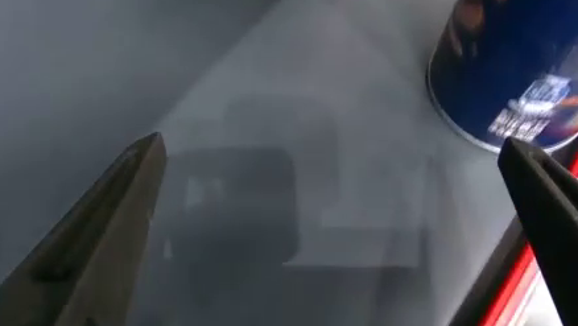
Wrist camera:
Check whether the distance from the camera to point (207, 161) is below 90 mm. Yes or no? no
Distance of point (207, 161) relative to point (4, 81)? 106 mm
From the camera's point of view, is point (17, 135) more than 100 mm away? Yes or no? yes
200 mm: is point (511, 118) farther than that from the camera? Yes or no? no
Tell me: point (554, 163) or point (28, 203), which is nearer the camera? point (554, 163)
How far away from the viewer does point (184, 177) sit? 177 mm
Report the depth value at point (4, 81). 201 mm
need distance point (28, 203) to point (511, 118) 184 mm
